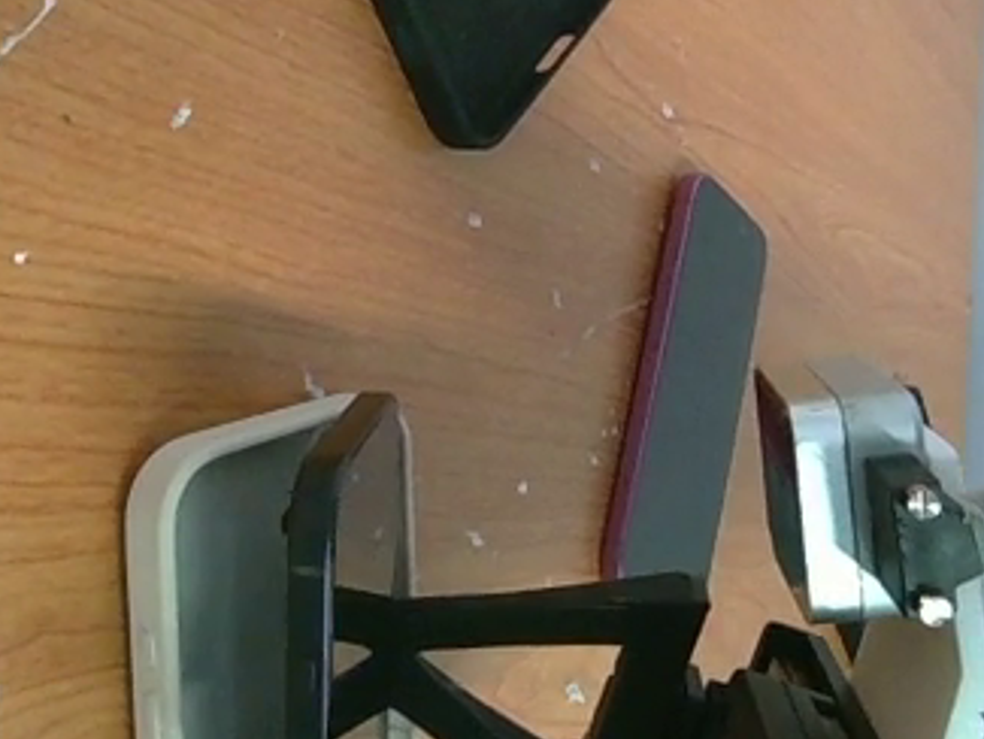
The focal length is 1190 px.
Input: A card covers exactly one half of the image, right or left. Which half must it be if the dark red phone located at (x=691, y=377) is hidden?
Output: Right.
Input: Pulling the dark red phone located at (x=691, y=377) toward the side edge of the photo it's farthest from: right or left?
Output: Left.
